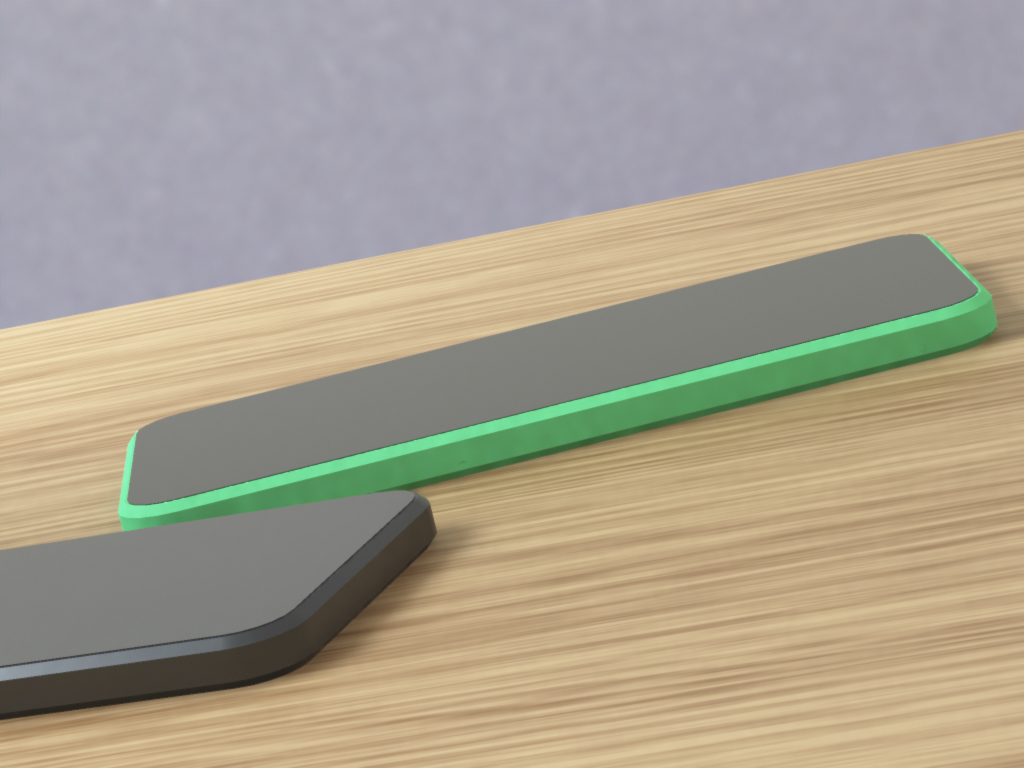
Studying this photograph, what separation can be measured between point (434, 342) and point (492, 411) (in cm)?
11.3

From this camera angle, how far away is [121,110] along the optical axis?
4267 mm

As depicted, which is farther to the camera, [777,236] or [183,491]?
[777,236]

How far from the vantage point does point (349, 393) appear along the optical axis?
2.371ft

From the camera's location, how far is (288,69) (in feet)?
14.213

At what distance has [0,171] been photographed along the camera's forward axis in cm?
422.4

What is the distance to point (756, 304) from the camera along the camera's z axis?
713 millimetres

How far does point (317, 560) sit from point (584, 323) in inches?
5.38

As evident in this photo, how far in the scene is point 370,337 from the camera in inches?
31.96

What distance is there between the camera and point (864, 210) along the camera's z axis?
0.817m

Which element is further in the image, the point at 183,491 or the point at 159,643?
the point at 183,491

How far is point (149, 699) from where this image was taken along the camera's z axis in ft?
1.922

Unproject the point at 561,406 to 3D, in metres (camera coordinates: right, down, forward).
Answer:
(0.008, 0.004, 0.673)

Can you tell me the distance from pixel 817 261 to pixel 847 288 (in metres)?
0.030

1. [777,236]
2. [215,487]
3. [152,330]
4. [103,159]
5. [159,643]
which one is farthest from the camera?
[103,159]

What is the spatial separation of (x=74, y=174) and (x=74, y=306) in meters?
0.141

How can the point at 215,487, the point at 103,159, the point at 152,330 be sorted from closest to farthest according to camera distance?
the point at 215,487, the point at 152,330, the point at 103,159

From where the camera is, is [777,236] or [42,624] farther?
[777,236]

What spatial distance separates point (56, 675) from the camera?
23.15 inches

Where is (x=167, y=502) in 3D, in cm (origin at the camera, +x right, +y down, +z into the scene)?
(-5.8, 2.0, 67.3)

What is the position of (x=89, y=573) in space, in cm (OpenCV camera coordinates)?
(-6.7, 3.0, 63.6)

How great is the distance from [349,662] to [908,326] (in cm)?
13.9

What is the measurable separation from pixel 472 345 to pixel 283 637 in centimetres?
16.7
